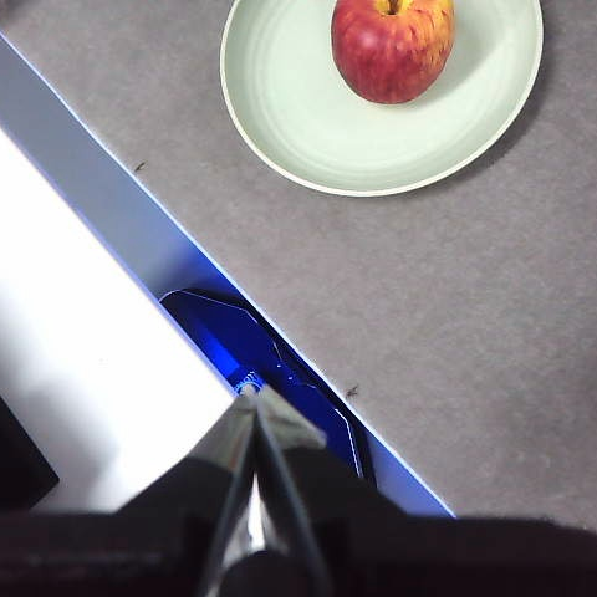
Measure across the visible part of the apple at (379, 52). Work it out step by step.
Real size ≈ 6.6 cm
Opposite edges: (332, 52), (449, 52)
Size in the image = 449 - 332 = 117 px
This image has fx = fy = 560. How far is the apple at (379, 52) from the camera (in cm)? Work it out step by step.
Depth = focal length * real size / size in the image = 560 * 6.6 / 117 = 31.6 cm
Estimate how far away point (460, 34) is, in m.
0.376
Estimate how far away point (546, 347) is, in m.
0.334
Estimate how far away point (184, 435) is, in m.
0.377
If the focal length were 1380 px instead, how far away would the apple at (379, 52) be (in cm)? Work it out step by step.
Depth = focal length * real size / size in the image = 1380 * 6.6 / 117 = 77.8 cm
